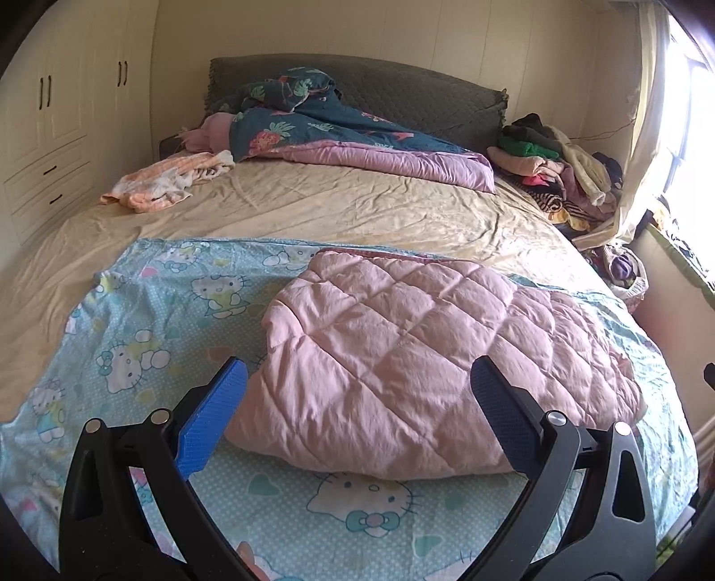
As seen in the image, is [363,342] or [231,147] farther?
[231,147]

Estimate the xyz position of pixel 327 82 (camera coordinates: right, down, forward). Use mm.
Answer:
(-141, -968, 1060)

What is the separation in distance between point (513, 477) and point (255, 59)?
7.527 ft

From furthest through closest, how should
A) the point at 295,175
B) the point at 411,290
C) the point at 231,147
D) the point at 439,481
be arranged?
the point at 231,147 → the point at 295,175 → the point at 411,290 → the point at 439,481

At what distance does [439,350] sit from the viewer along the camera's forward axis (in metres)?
0.25

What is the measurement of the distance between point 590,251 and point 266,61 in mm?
2462

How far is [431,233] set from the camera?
67.9cm

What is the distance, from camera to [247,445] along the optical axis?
0.19 metres

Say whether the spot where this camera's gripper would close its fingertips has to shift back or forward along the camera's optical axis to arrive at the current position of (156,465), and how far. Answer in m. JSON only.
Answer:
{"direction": "back", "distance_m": 0.087}

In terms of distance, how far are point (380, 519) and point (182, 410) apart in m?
0.23

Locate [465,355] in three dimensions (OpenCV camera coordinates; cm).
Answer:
(10.2, 6.7, 24.1)

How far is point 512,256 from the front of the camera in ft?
2.15

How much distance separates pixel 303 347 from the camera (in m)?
0.24

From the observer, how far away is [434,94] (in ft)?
4.92

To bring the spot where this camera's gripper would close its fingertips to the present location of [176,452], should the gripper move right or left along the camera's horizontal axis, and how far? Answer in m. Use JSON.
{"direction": "left", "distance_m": 0.050}

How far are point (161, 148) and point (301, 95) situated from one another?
4.278 ft

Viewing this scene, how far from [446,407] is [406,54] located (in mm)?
2177

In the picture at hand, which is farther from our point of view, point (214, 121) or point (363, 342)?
point (214, 121)

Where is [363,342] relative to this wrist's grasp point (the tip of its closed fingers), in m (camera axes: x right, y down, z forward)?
(0.006, 0.019, 0.125)

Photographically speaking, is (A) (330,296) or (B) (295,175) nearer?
(A) (330,296)

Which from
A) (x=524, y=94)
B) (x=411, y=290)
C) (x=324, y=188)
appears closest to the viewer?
(x=411, y=290)

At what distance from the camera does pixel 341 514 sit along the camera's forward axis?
0.19 m

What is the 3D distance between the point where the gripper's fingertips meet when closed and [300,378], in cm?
10.1

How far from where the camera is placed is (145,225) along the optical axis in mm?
546

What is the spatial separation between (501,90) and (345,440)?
2.43 metres

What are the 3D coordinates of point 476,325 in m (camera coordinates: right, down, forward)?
(0.126, 0.043, 0.271)

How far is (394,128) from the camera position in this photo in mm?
1162
